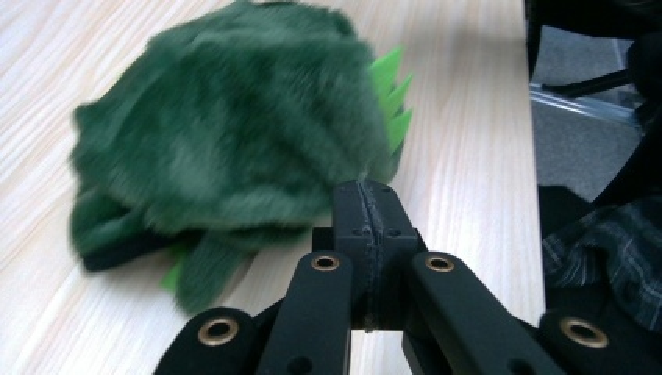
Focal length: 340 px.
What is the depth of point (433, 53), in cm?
27.1
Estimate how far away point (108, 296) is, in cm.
15.4
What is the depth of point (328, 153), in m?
0.142
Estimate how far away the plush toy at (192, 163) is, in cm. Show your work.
Actual size: about 15.0 cm
Opposite edges: (73, 246), (364, 44)
Size in pixels = sqrt((364 - 73)^2 + (246 - 44)^2) = 354 px
Distance = focal length * actual size / size in pixels = 340 * 15.0 / 354 = 14.4 cm
